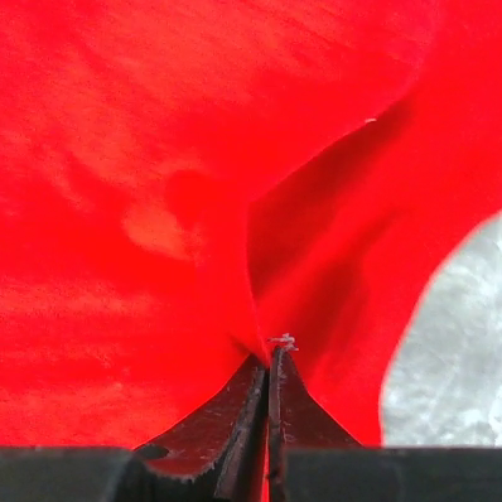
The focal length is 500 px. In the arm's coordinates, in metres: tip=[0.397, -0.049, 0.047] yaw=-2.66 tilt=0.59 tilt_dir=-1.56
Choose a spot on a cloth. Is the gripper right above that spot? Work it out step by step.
Cloth: pixel (130, 189)
Where the gripper would land: (249, 326)
Offset right in the image ≈ -0.034 m
Offset up in the image ≈ 0.048 m
Image right, in the arm's axes = (cos(yaw), sin(yaw)) = (cos(-2.66), sin(-2.66)) = (-0.886, -0.463)
Image up, in the arm's axes = (-sin(yaw), cos(yaw)) = (0.463, -0.886)
Move = offset right × image right + offset up × image up = -0.034 × (-0.886, -0.463) + 0.048 × (0.463, -0.886) = (0.052, -0.027) m
Goal = tip + move = (0.397, -0.049) + (0.052, -0.027) = (0.449, -0.076) m
Length of the move = √(0.052² + (-0.027)²) = 0.059 m
Lined up (within 0.02 m)? 0.059 ≥ 0.02, so no
